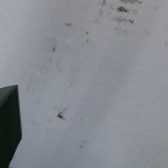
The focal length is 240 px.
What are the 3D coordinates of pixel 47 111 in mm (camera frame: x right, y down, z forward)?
(-43, 33, 281)

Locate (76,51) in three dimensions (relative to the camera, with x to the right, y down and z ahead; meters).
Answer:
(-0.009, -0.036, 0.273)

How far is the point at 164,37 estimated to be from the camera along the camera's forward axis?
0.851 feet

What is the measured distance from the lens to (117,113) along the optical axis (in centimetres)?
26.9

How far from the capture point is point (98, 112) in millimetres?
272

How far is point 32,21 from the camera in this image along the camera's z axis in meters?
0.279

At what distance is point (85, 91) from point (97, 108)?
23mm

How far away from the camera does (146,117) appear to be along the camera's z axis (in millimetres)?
265

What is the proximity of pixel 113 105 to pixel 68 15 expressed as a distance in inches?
4.43

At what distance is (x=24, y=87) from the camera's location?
28.4cm

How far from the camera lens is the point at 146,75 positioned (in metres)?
0.263

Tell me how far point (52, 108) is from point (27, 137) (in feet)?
0.158

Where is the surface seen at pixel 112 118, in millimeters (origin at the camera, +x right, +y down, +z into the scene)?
(32, 39, 270)

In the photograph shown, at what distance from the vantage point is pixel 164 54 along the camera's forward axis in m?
0.260

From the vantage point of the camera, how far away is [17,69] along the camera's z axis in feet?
0.932

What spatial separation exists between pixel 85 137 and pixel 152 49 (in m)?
0.123

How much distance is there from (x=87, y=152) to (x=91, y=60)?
0.105m

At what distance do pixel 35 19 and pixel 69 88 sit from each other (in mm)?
88
